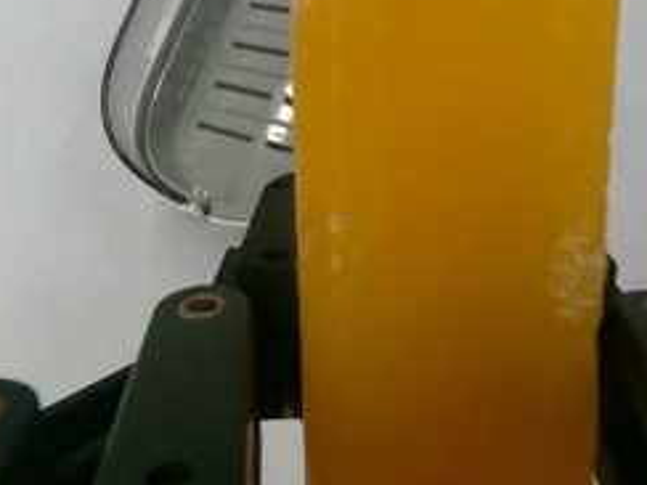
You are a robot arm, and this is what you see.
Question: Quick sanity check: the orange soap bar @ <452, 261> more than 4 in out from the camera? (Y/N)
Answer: N

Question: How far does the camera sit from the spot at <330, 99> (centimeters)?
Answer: Approximately 6.8 cm

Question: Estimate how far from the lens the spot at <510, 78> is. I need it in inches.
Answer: Approximately 2.6 in

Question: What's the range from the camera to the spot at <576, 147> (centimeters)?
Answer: Approximately 6.7 cm

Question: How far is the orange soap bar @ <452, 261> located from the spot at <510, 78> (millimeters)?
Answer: Approximately 23 mm

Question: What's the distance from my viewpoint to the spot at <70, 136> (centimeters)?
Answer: Approximately 25.0 cm

